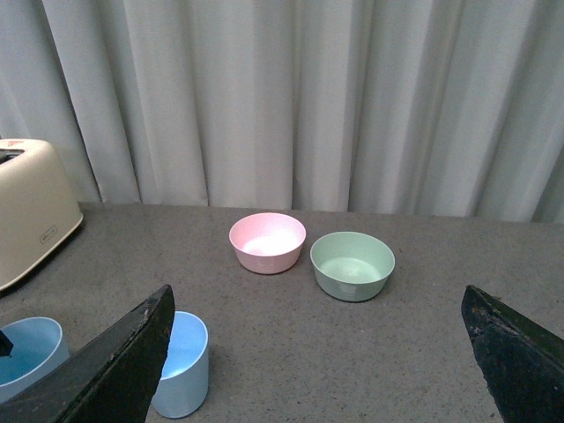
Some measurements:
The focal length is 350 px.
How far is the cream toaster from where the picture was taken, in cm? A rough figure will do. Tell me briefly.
I'd say 54 cm.

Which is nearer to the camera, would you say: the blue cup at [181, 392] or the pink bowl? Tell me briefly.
Pretty sure it's the blue cup.

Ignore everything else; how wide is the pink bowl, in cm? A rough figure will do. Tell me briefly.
Best guess: 11 cm.

